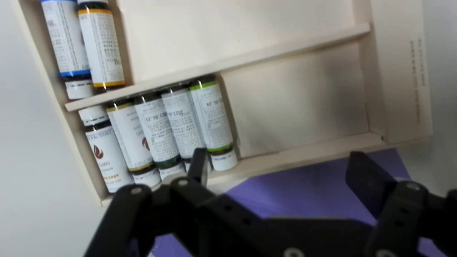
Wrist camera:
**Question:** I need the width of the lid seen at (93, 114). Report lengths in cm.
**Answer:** Close to 1.4 centimeters.

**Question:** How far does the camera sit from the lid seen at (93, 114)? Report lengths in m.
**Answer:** Around 0.217 meters.

